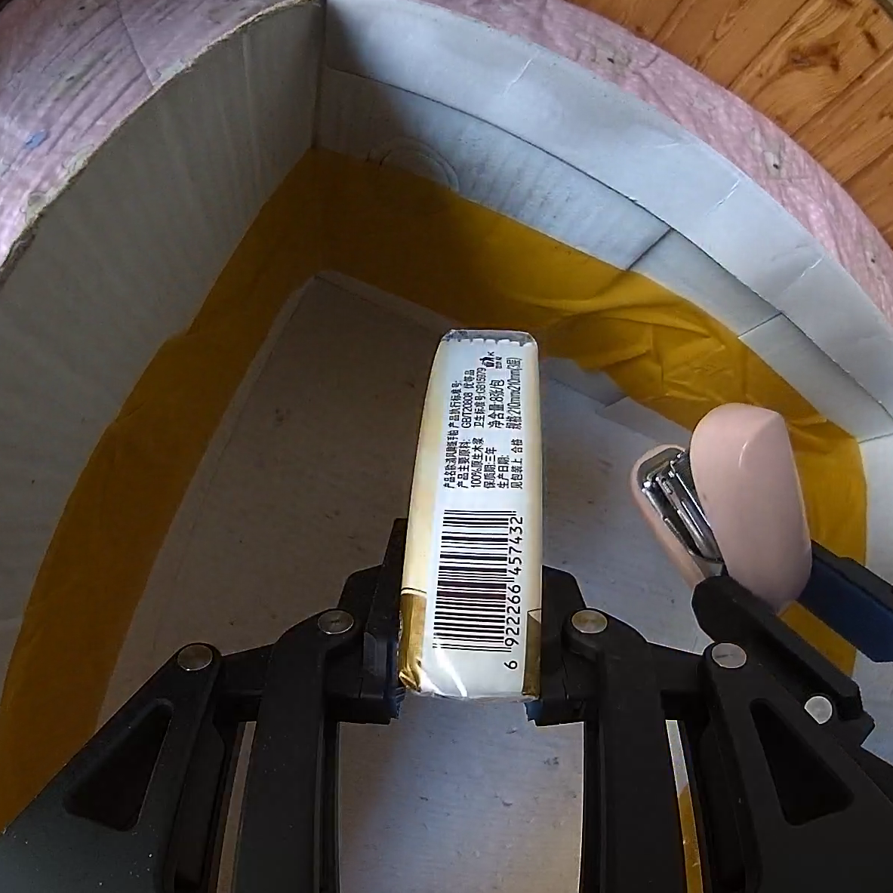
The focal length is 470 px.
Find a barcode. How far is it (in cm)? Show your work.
Position in the image: (472, 560)
Edges: (437, 579), (507, 581)
Size in pixels = sqrt((507 - 437)**2 + (581 - 579)**2) = 70 px
Physical size ~ 1.2 cm
Distance = focal length * physical size / size in pixels = 470 * 1.2 / 70 = 8.1 cm
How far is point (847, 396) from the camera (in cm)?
11.0
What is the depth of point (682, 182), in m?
0.079
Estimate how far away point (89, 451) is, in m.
0.065
